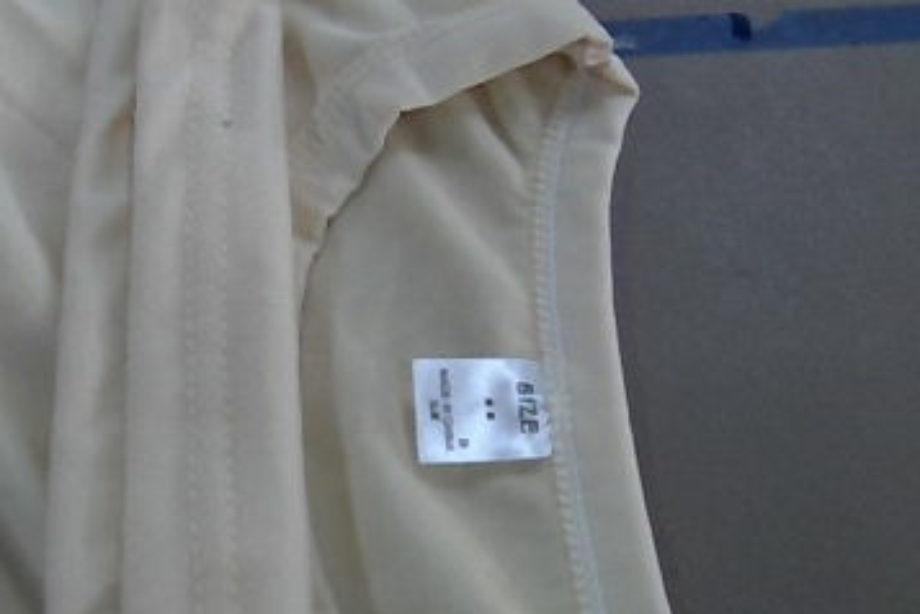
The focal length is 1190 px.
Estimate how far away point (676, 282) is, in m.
0.241
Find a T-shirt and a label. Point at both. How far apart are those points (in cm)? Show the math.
T-shirt: at (114, 576), depth ≈ 21.3 cm
Label: at (480, 408), depth ≈ 22.4 cm
Gap across the image ≈ 7.2 cm
Depth gap = 22.4 − 21.3 = 1.1 cm
Distance = √(gap across the image² + depth gap²) = √(7.2² + 1.1²) = 7.3 cm
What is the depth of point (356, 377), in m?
0.227
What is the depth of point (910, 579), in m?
0.216
